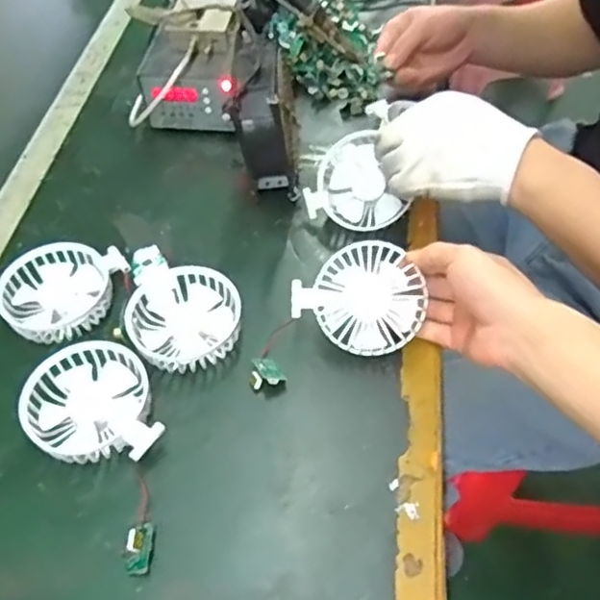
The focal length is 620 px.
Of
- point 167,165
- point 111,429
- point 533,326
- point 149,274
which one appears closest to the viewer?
point 533,326

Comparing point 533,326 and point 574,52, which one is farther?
point 574,52

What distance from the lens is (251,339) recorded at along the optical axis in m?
0.51

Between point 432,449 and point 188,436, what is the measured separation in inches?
6.95

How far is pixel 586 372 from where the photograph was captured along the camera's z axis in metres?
0.37

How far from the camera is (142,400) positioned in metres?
0.45

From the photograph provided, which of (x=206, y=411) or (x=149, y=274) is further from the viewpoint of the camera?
(x=149, y=274)

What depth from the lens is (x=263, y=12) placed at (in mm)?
567

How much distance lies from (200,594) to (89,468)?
12.0 centimetres

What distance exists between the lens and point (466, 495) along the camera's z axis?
1.03 meters

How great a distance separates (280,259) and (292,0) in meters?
0.24

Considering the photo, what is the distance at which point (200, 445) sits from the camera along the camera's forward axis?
1.472 ft

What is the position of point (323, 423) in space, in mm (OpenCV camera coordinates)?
(17, 92, 461)

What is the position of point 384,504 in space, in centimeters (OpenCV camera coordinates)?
(5.7, 13.9, 42.2)

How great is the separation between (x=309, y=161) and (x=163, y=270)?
20.5 centimetres

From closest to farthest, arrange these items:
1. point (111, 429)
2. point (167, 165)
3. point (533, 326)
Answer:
point (533, 326), point (111, 429), point (167, 165)

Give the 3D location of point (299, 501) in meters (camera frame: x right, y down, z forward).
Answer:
(0.000, 0.138, 0.425)

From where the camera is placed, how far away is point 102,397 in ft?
1.51

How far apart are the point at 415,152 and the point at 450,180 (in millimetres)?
35

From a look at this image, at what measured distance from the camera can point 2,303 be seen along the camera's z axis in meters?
0.51

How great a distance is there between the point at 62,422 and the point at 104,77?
0.46 meters

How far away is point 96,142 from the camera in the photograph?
67.6cm

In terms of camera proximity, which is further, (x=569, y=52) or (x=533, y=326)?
(x=569, y=52)
